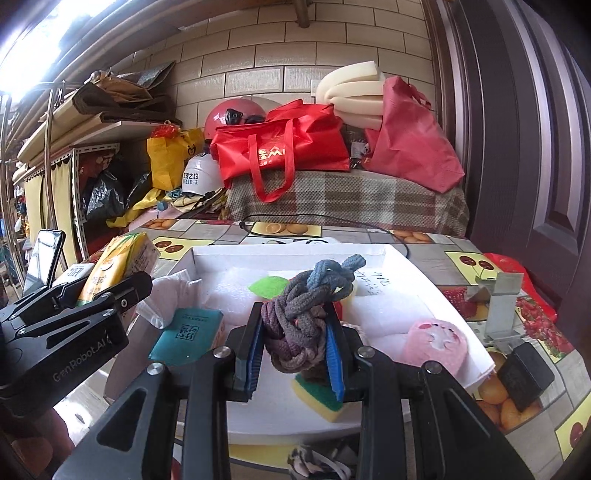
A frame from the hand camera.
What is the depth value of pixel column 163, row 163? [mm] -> 711 millimetres from the camera.
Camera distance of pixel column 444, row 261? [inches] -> The camera is 14 inches from pixel column 444, row 261.
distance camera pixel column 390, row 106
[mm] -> 484 millimetres from the camera.
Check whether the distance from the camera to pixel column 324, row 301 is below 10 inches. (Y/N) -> Y
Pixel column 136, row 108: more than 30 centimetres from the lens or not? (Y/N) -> Y
